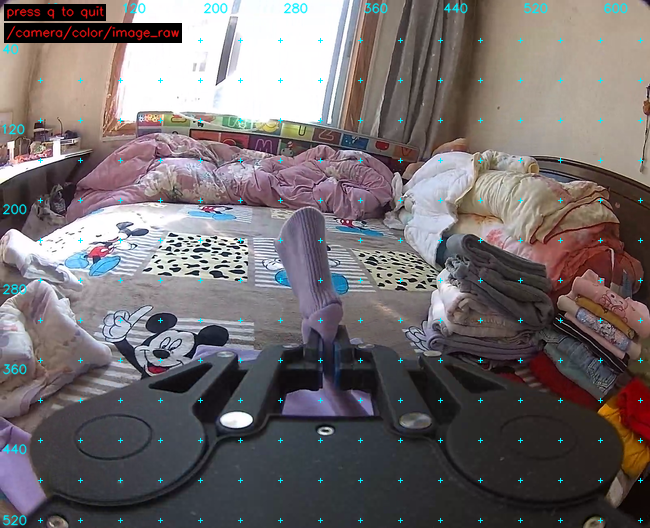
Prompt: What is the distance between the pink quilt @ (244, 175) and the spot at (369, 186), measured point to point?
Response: 62 cm

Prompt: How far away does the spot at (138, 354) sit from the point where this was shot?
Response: 41 cm

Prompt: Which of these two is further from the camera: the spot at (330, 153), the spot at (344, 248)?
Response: The spot at (330, 153)

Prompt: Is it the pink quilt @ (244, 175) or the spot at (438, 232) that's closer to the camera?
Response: The spot at (438, 232)

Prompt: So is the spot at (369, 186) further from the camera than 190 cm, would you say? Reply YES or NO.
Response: NO

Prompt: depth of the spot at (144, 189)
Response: 117 cm

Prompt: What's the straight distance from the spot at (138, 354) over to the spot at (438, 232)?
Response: 97 cm

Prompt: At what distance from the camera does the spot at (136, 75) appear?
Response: 128 cm

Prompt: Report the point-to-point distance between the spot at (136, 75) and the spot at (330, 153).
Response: 130 cm

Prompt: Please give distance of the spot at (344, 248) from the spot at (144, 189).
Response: 94 cm

